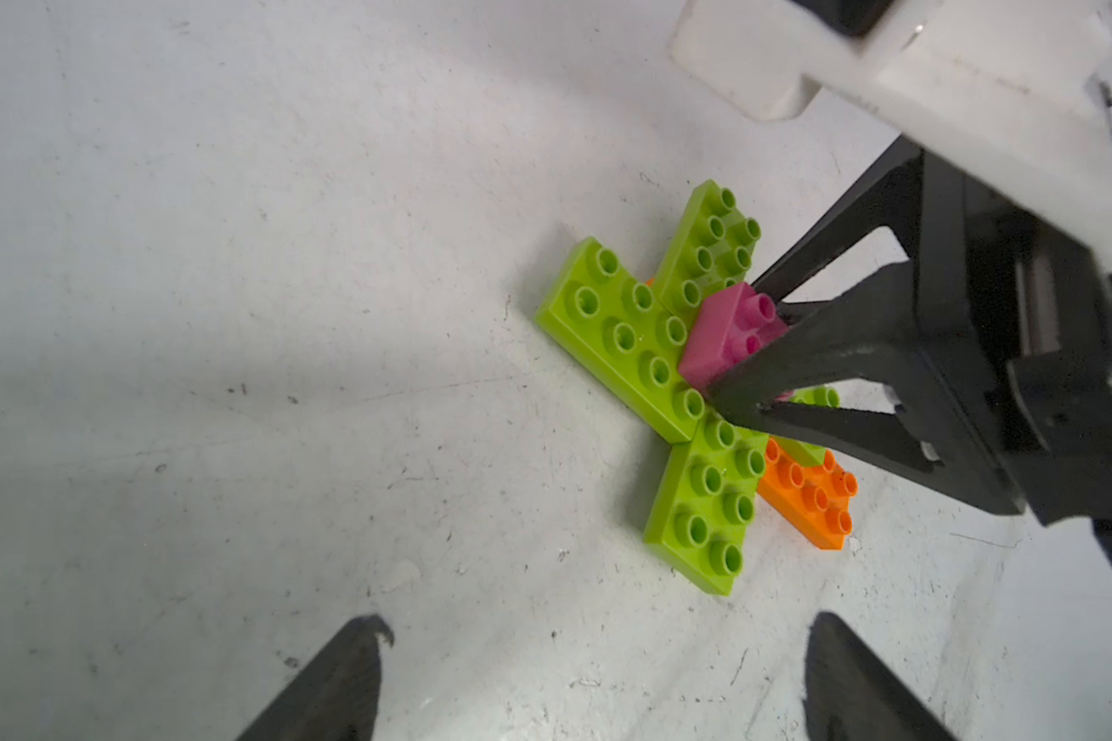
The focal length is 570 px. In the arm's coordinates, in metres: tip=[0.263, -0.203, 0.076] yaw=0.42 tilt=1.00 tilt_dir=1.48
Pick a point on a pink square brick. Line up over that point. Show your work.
Pink square brick: at (724, 330)
Where the gripper would land: (416, 604)
Gap right in the image: about 0.081 m
Gap up in the image: about 0.072 m
Image right, in the arm's axes = (cos(yaw), sin(yaw)) = (cos(0.42), sin(0.42)) = (0.913, 0.408)
Image up, in the arm's axes = (-sin(yaw), cos(yaw)) = (-0.408, 0.913)
Move = gap right * image right + gap up * image up = 0.081 * (0.913, 0.408) + 0.072 * (-0.408, 0.913) = (0.045, 0.099) m
Target = tip + move = (0.263, -0.203) + (0.045, 0.099) = (0.308, -0.104) m
Length of the move = sqrt(0.045^2 + 0.099^2) = 0.109 m
Lined up before moving (within 0.02 m)? 0.109 >= 0.02, so no
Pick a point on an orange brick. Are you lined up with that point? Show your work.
Orange brick: at (811, 499)
Where the gripper would land: (416, 604)
Gap right in the image: about 0.144 m
Gap up in the image: about 0.026 m
Image right, in the arm's axes = (cos(yaw), sin(yaw)) = (cos(0.42), sin(0.42)) = (0.913, 0.408)
Image up, in the arm's axes = (-sin(yaw), cos(yaw)) = (-0.408, 0.913)
Move = gap right * image right + gap up * image up = 0.144 * (0.913, 0.408) + 0.026 * (-0.408, 0.913) = (0.121, 0.082) m
Target = tip + move = (0.263, -0.203) + (0.121, 0.082) = (0.384, -0.121) m
Length of the move = sqrt(0.121^2 + 0.082^2) = 0.146 m
Lined up (within 0.02 m)? 0.146 >= 0.02, so no
